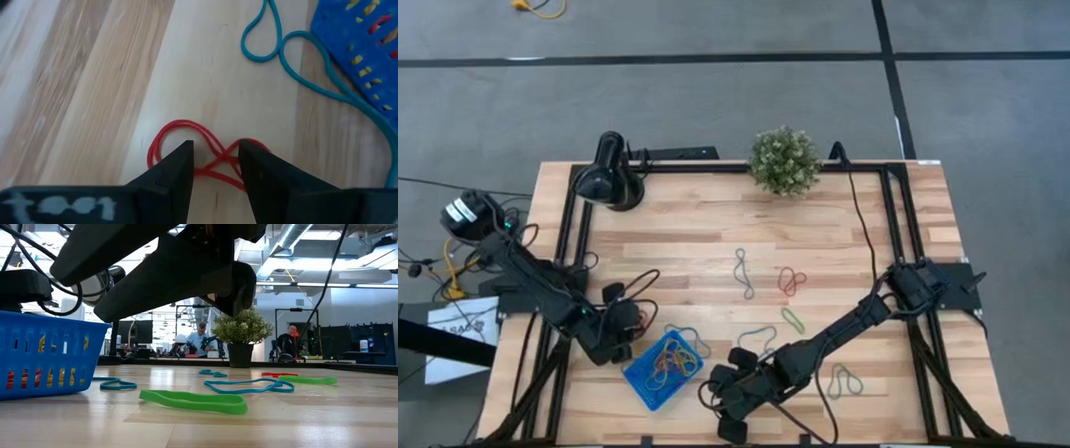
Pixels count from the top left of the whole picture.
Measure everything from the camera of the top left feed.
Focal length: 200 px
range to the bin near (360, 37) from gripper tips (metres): 0.086
